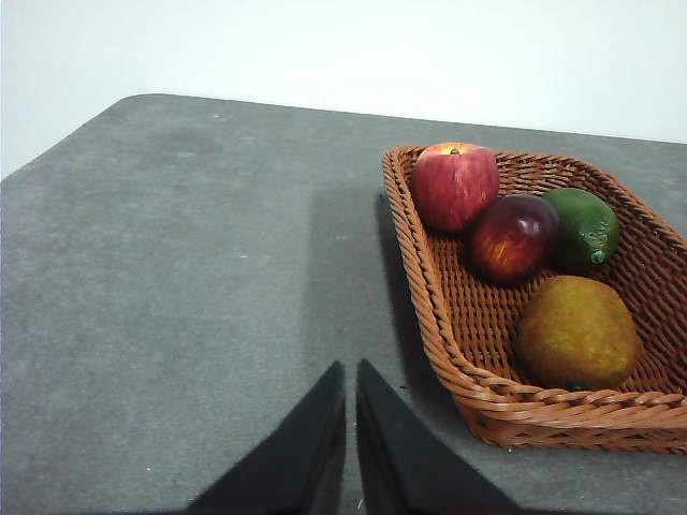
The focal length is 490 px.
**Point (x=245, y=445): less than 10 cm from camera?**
no

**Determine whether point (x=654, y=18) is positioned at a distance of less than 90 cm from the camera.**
yes

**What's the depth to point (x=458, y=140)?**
65.6 cm

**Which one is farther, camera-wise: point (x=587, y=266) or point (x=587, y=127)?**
point (x=587, y=127)

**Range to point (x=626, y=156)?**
66.7 cm

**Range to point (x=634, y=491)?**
23.4 cm

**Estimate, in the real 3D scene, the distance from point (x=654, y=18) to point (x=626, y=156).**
18.3 cm

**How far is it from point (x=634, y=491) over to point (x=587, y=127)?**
63.0 cm

